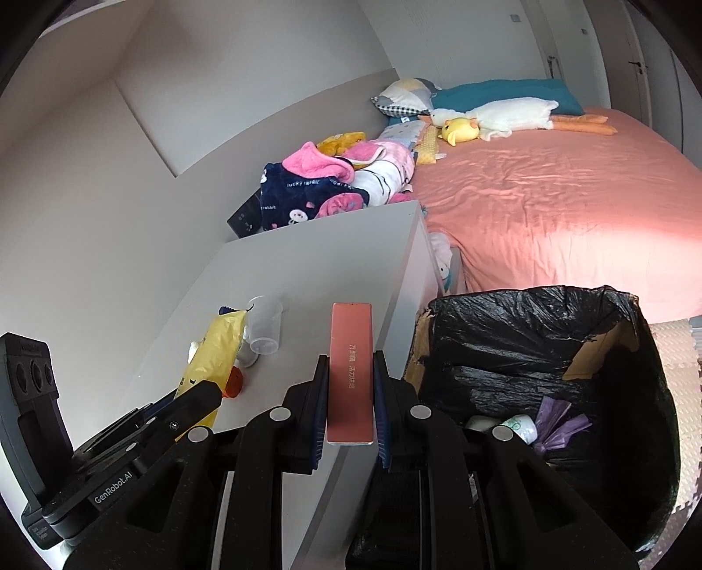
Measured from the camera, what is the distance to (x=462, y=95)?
4.152 ft

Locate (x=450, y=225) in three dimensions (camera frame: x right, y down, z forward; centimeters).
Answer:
(29.4, -20.8, 74.8)

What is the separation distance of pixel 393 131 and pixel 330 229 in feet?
4.264

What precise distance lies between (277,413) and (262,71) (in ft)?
3.529

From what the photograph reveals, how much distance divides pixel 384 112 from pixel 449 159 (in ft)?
2.601

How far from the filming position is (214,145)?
579 millimetres

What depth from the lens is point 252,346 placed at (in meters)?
0.278

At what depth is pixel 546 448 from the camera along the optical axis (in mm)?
293

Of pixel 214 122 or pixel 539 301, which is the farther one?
pixel 214 122

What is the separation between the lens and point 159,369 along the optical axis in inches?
15.05

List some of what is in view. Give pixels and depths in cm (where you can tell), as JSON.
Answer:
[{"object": "bin", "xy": [614, 333]}, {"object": "pink box", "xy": [351, 373], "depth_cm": 11.2}, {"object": "table", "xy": [333, 259], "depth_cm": 36.4}]

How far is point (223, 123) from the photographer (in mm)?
590

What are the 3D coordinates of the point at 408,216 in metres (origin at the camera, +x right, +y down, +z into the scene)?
(0.079, -0.109, 0.359)

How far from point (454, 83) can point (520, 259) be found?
239.8 centimetres

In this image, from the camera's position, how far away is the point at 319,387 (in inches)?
3.77

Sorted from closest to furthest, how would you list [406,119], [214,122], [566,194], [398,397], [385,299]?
1. [398,397]
2. [385,299]
3. [214,122]
4. [566,194]
5. [406,119]

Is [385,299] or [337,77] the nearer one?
[385,299]

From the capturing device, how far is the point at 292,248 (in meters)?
0.436
